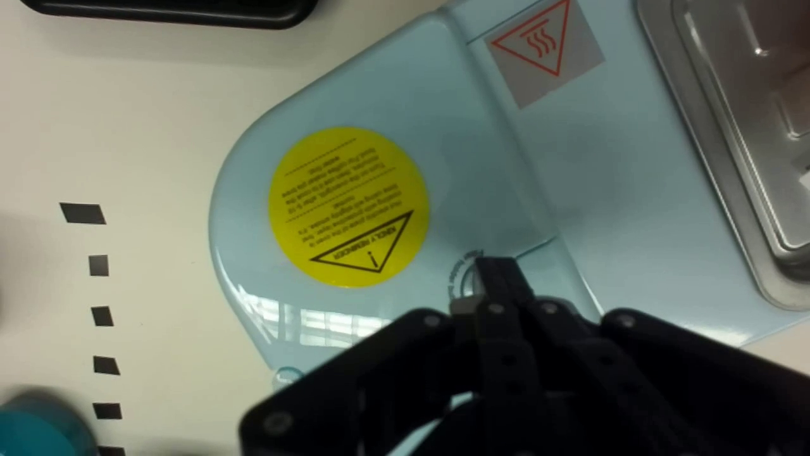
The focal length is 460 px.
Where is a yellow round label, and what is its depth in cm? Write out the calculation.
Position in the image: (348, 206)
Opposite edges: (268, 207), (428, 207)
Span in the image = 428 - 268 = 160 px
Physical span ~ 6.4 cm
Depth = focal length * physical span / span in the image = 460 * 6.4 / 160 = 18.4 cm
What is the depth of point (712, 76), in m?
0.171
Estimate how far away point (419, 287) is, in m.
0.185
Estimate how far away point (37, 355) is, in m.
0.446
